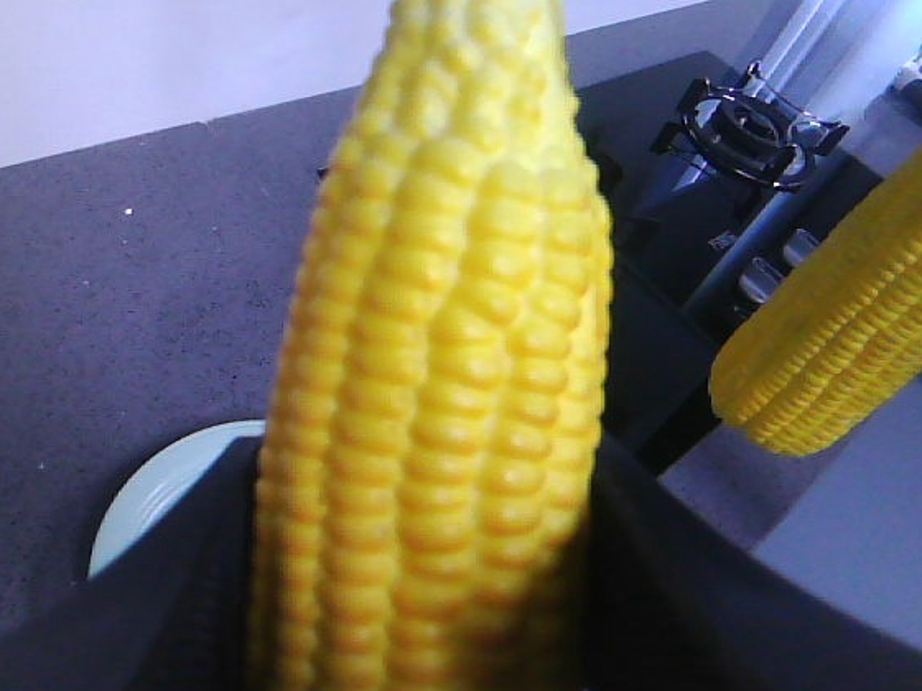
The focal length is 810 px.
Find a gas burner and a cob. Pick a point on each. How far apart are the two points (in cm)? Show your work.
Gas burner: pixel (745, 132), depth ~ 98.8 cm
Cob: pixel (865, 313), depth ~ 25.2 cm
Offset in the image plane ~ 32.0 cm
Depth offset = 98.8 - 25.2 = 73.6 cm
Total distance = sqrt(offset in the image plane**2 + depth offset**2) = sqrt(32.0**2 + 73.6**2) = 80.3 cm
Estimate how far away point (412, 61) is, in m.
0.09
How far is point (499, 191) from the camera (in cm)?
8.8
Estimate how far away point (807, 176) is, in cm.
100.2
